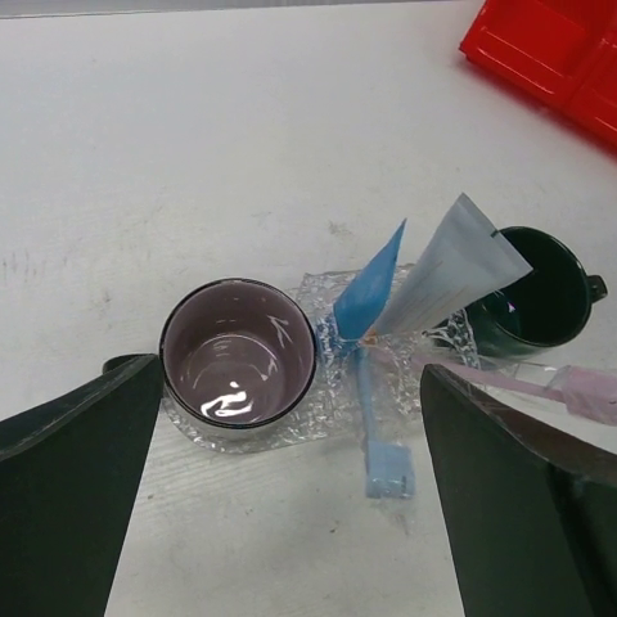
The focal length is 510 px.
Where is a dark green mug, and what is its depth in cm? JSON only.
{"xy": [530, 318], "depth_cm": 40.1}
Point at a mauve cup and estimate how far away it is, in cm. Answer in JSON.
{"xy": [238, 346], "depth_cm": 36.5}
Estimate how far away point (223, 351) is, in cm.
36.2
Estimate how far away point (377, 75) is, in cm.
50.0
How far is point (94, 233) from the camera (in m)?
0.39
